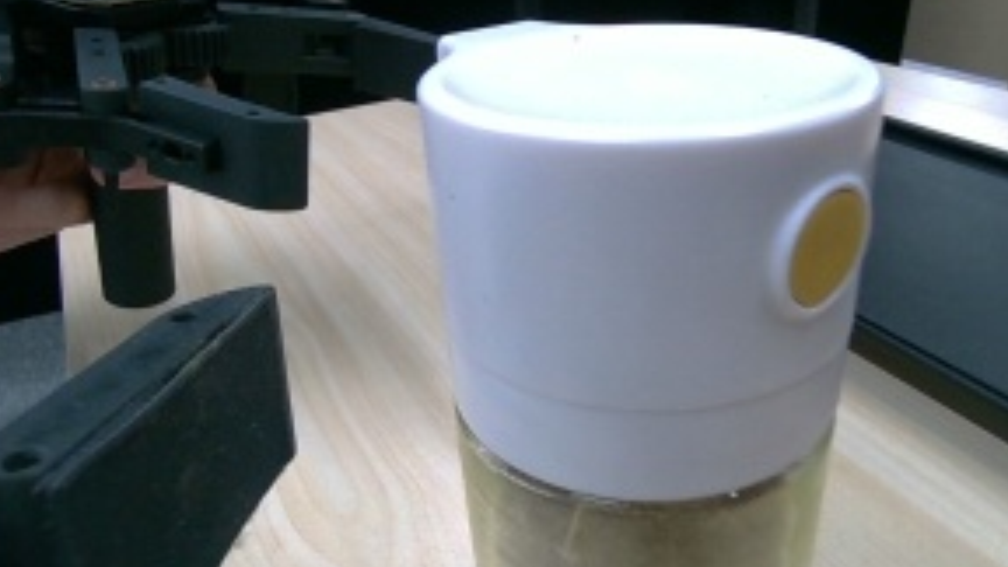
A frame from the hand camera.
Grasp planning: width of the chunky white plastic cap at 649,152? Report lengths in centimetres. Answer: 5.3 cm
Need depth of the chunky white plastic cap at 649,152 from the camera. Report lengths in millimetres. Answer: 81 mm
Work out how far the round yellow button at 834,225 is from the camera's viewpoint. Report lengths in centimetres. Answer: 9.1 cm
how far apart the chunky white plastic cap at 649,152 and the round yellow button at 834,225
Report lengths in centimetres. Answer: 2.6 cm
